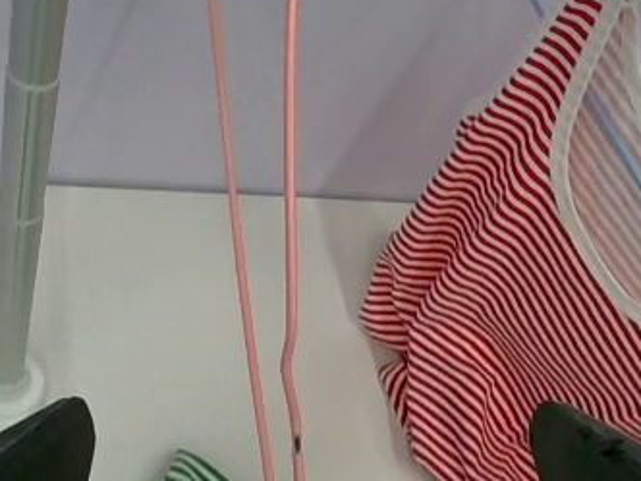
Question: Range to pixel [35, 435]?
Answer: Approx. 11.6 centimeters.

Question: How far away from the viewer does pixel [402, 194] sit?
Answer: Approx. 83.1 centimeters.

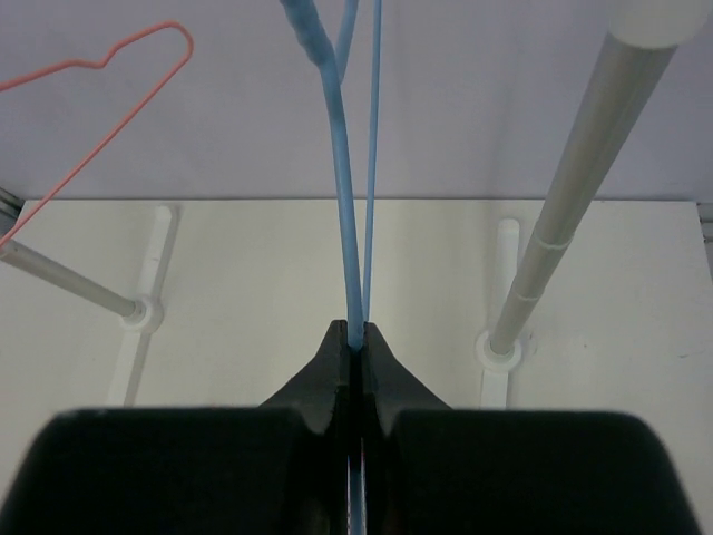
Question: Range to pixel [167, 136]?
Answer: Approx. 57.6 centimeters.

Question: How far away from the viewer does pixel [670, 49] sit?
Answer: Approx. 12.5 centimeters.

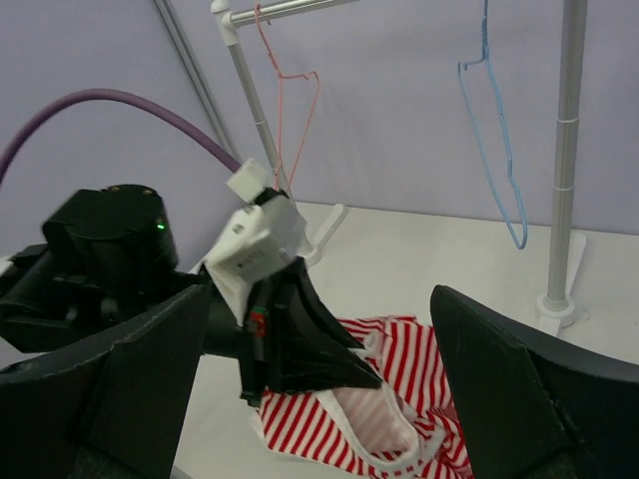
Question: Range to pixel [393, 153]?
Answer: Approx. 86.9 centimeters.

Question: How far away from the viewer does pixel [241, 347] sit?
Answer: Approx. 25.6 centimeters.

